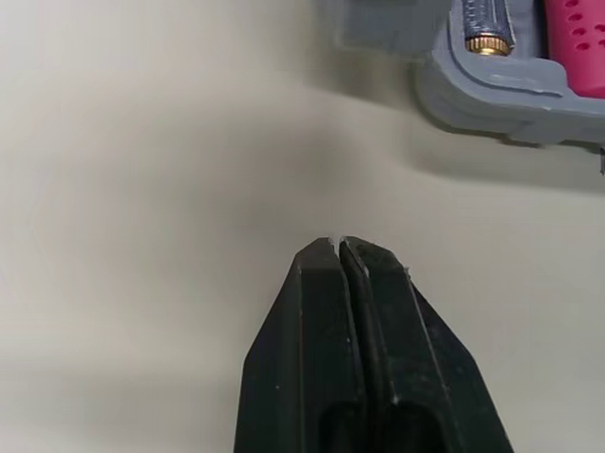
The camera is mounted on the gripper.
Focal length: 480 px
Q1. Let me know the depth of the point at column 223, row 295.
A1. About 104 millimeters

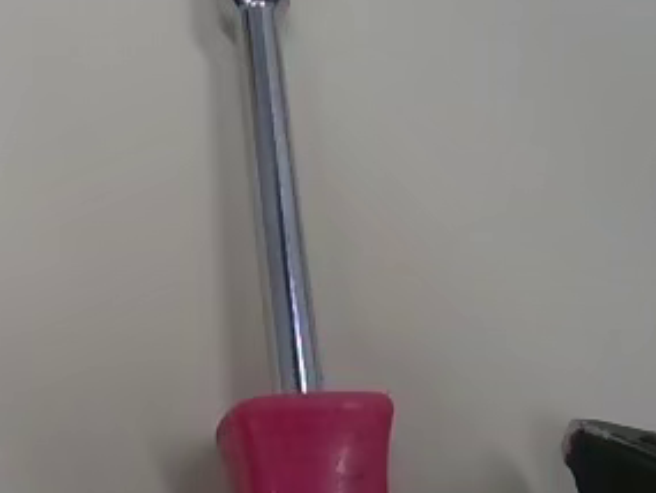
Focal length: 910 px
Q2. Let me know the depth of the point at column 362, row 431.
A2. About 91 millimeters

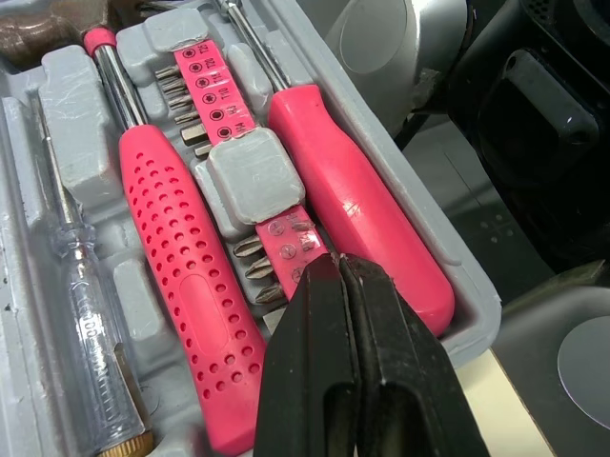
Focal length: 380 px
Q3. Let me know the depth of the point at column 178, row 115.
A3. About 133 millimeters

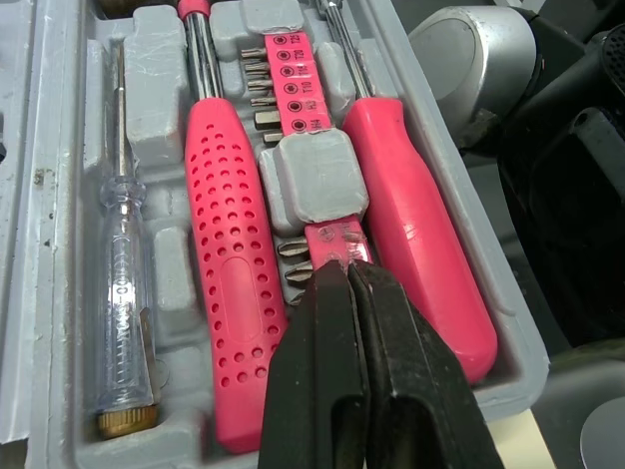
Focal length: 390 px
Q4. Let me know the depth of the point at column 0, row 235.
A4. About 98 millimeters

